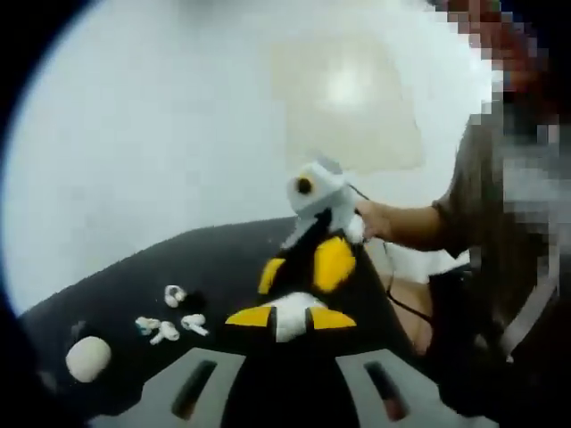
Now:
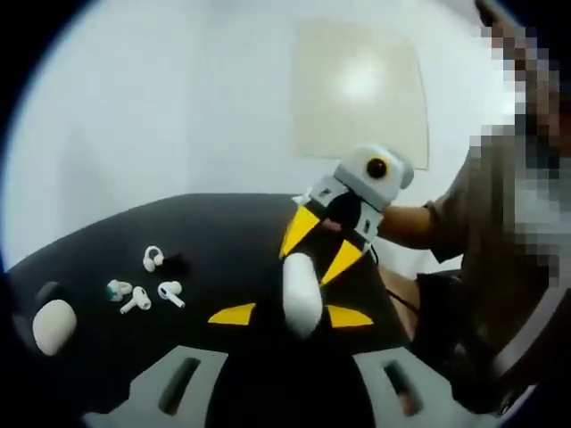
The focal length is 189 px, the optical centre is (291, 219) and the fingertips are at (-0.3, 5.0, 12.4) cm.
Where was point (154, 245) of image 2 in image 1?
[173, 284]
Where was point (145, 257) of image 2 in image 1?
[166, 295]
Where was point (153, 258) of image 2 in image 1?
[174, 295]
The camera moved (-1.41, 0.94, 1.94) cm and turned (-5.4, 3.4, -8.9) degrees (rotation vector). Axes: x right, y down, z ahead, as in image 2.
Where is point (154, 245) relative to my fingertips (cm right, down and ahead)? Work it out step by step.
Match in image 1: (173, 284)
Lens distortion: too large to triangulate
Depth by eye ~ 22.8 cm
Right of the camera ~ -20.5 cm
Down from the camera ~ 4.0 cm
Offset = (right, down, depth) - fingertips = (-20.5, 4.0, 22.8) - (-0.3, 5.0, 12.4) = (-20.2, -1.0, 10.4) cm
Would closing now pinch that exact spot? no
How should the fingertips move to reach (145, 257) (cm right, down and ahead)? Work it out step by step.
Match in image 1: (166, 295)
Lens distortion: too large to triangulate
Depth by eye ~ 16.1 cm
Right of the camera ~ -16.1 cm
Down from the camera ~ 4.2 cm
Offset = (right, down, depth) - fingertips = (-16.1, 4.2, 16.1) - (-0.3, 5.0, 12.4) = (-15.8, -0.8, 3.7) cm
Would closing now pinch that exact spot? no
